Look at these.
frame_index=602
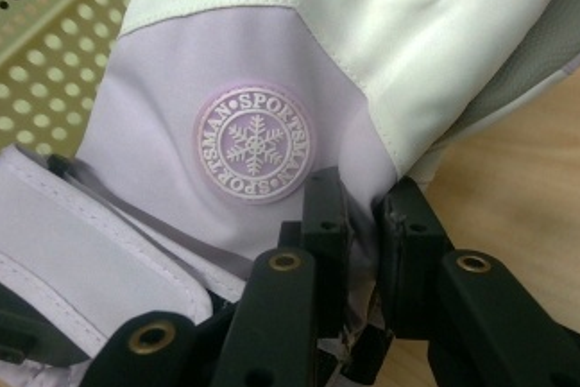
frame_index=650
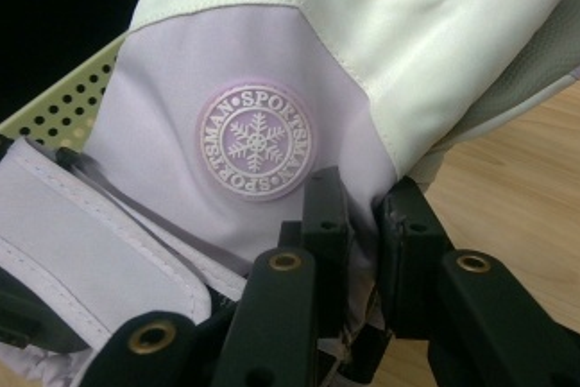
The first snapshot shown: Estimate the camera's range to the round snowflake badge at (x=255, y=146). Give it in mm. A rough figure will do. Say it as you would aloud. ninety-seven millimetres
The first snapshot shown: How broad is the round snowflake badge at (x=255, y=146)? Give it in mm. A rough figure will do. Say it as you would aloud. twenty-eight millimetres
